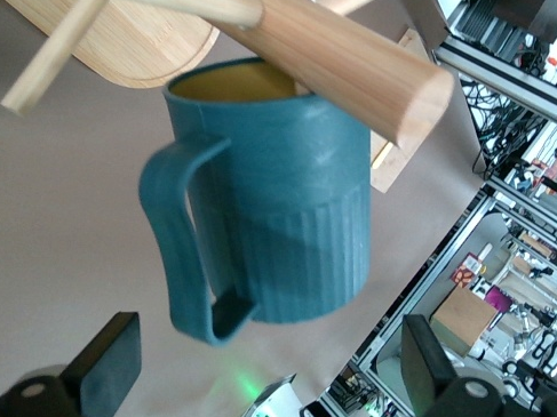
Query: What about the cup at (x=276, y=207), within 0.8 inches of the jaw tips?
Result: nope
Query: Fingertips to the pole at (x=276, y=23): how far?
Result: 10.6 centimetres
